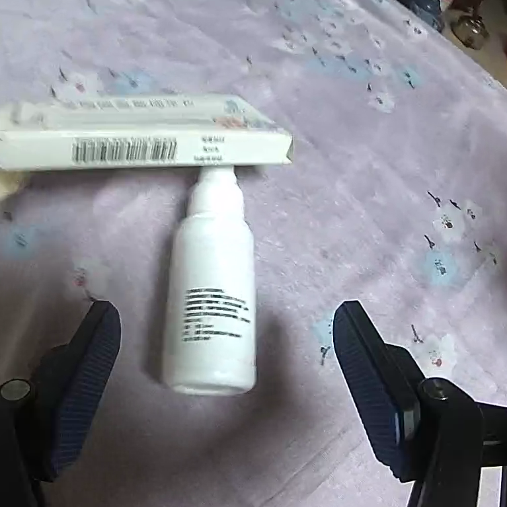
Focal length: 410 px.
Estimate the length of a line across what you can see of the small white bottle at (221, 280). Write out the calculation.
Real size ≈ 2.8 cm
Opposite edges: (170, 280), (254, 280)
Size in the image = 254 - 170 = 84 px
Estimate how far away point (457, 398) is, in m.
0.07
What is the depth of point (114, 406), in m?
0.12
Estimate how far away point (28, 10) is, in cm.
23.5
